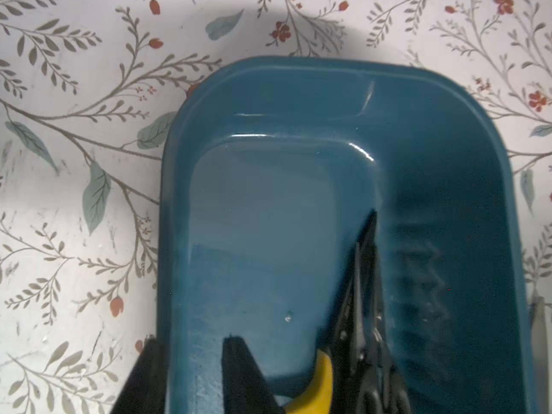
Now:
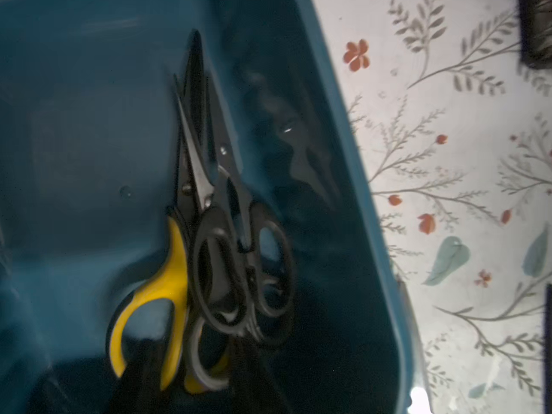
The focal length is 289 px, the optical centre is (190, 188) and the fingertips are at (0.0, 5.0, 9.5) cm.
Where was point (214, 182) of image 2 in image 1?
[368, 339]
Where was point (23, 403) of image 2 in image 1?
out of view
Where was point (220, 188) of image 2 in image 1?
[373, 347]
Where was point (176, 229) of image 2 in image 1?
[328, 366]
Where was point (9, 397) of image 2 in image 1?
out of view
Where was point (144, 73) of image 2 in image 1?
[323, 225]
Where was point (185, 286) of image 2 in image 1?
out of view
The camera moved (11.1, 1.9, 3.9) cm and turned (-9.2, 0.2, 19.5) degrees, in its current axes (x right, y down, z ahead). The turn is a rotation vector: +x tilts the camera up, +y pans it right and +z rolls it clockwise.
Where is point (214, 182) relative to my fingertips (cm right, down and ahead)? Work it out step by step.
Same point in image 1: (368, 339)
Lens distortion: small
Corrected for the turn = (368, 339) rotated by (9.2, -0.2, -19.5) degrees = (388, 222)
Shift in x = 388 - 214 = 174 px
Pixels from centre = 388 - 190 = 198 px
Depth = (focal length · move right - pixels from centre · move ahead) / shift = (289 · 11.1 - 198 · 3.9) / 174 = (3207.9 - 772.2) / 174 = 2435.7 / 174 = 14.0 cm
Right of the camera = (x - centre x) · depth / focal length = (214 - 190) · 14.0 / 289 = 1.2 cm
Down from the camera = (y - centre y) · depth / focal length = (182 - 188) · 14.0 / 289 = -0.3 cm
From the fingertips = (right, down, depth) - fingertips = (1.2, -0.3, 14.0) - (0.0, 5.0, 9.5) = (1.2, -5.3, 4.5) cm
Is that point where the fingertips would close? no
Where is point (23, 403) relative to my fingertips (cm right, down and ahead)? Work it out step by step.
Same point in image 1: out of view, so can't triangulate
Estimated depth ≈ 13.4 cm
Right of the camera ≈ -7.8 cm
Down from the camera ≈ 9.3 cm
From the fingertips = (right, down, depth) - fingertips = (-7.8, 9.3, 13.4) - (0.0, 5.0, 9.5) = (-7.8, 4.3, 3.9) cm
Is that point where the fingertips would close? no
